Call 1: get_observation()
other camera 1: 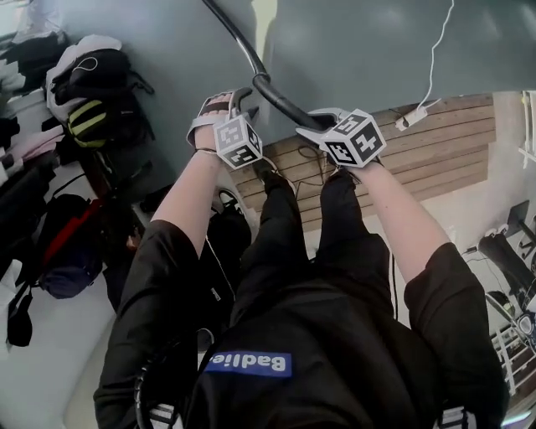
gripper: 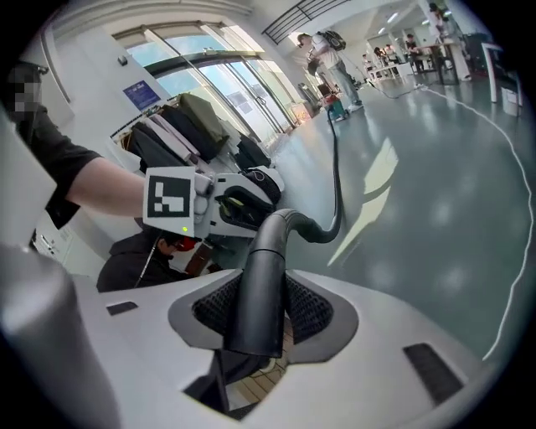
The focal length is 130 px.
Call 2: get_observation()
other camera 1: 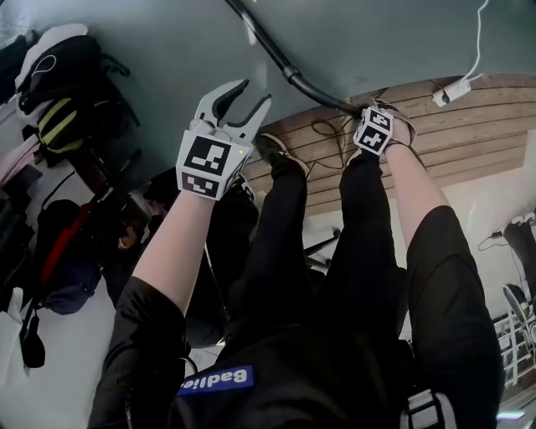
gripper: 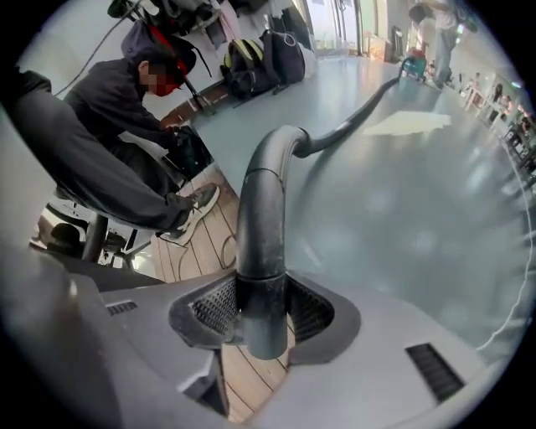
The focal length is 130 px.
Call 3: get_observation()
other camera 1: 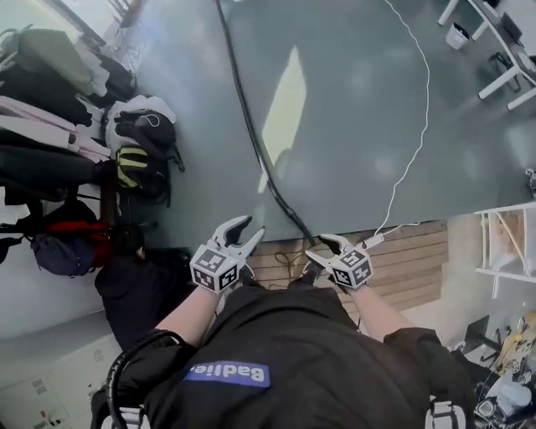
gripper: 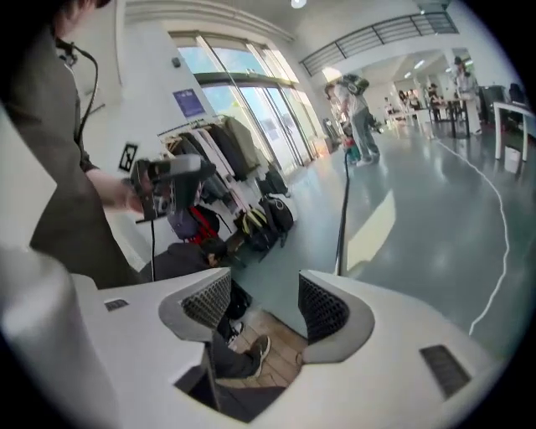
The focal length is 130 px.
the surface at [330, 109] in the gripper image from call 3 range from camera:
4.43 m
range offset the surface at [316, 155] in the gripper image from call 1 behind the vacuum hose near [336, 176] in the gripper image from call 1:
0.48 m
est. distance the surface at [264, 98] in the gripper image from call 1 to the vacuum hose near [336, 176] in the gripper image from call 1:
3.03 m
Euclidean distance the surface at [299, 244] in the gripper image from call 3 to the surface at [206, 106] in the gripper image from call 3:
2.11 m
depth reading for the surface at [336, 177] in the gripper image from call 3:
1.95 m
